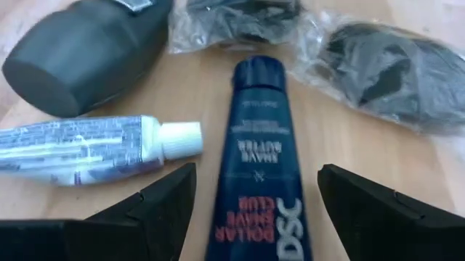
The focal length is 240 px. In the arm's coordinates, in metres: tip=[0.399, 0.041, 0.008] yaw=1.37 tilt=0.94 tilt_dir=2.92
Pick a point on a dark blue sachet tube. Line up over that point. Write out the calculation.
Dark blue sachet tube: at (259, 145)
Going straight down, the gripper lands at: (256, 173)
Gap right in the picture ≈ 0.000 m
Gap up in the picture ≈ 0.008 m
Picture right, in the arm's axes = (cos(yaw), sin(yaw)) = (cos(1.37), sin(1.37)) = (0.199, 0.980)
Picture up, in the arm's axes = (-sin(yaw), cos(yaw)) = (-0.980, 0.199)
Move = gap right × picture right + gap up × picture up = 0.000 × (0.199, 0.980) + 0.008 × (-0.980, 0.199) = (-0.008, 0.002) m
Goal = tip + move = (0.399, 0.041) + (-0.008, 0.002) = (0.391, 0.043) m
Length of the move = √((-0.008)² + 0.002²) = 0.008 m
Lined up already (within 0.02 m)? 0.008 < 0.02, so yes
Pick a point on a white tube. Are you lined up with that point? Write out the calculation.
White tube: at (95, 148)
Going straight down, the gripper lands at: (256, 173)
Gap right in the picture ≈ -0.069 m
Gap up in the picture ≈ 0.005 m
Picture right, in the arm's axes = (cos(yaw), sin(yaw)) = (cos(1.37), sin(1.37)) = (0.199, 0.980)
Picture up, in the arm's axes = (-sin(yaw), cos(yaw)) = (-0.980, 0.199)
Move = gap right × picture right + gap up × picture up = -0.069 × (0.199, 0.980) + 0.005 × (-0.980, 0.199) = (-0.019, -0.067) m
Goal = tip + move = (0.399, 0.041) + (-0.019, -0.067) = (0.380, -0.026) m
Length of the move = √((-0.019)² + (-0.067)²) = 0.070 m
Lined up (within 0.02 m)? 0.070 ≥ 0.02, so no
